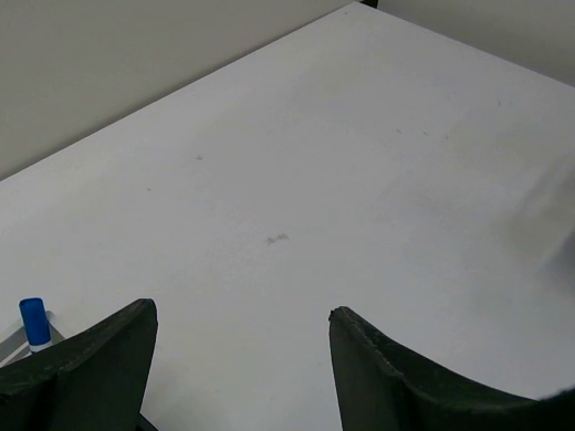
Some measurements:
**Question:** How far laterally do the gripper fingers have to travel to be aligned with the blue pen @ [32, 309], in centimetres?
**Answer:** 14.8 cm left.

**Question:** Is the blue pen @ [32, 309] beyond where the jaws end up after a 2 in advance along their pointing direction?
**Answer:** Yep.

